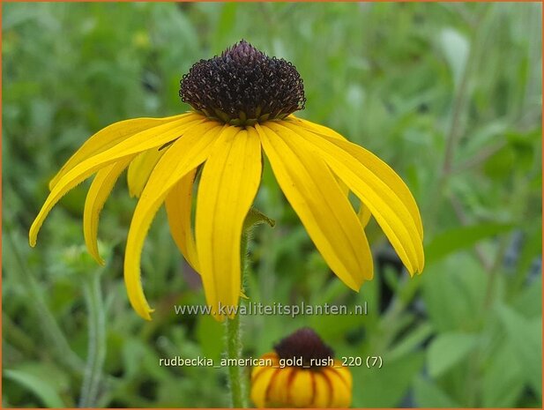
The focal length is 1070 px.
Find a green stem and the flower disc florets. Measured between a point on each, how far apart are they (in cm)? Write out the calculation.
Green stem: at (234, 369), depth ≈ 16.2 cm
Flower disc florets: at (243, 86), depth ≈ 16.5 cm
Offset in the image plane ≈ 4.3 cm
Depth offset = 16.5 - 16.2 = 0.3 cm
Distance = √(offset in the image plane² + depth offset²) = √(4.3² + 0.3²) = 4.3 cm
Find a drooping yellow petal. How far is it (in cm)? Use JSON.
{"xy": [156, 197], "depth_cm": 14.5}
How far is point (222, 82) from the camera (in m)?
0.16
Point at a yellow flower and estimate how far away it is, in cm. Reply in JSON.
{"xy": [233, 178], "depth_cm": 14.7}
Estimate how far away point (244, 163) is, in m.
0.15
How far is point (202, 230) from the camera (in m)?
0.14
